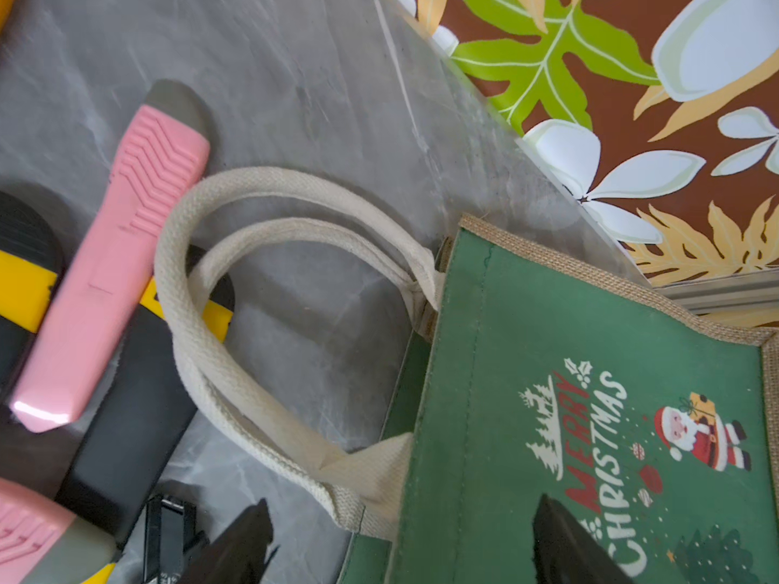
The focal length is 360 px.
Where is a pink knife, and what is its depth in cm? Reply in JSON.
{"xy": [165, 146], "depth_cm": 17.5}
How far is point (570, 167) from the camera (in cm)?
40.9
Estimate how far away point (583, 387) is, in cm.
23.7
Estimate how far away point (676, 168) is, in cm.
36.7
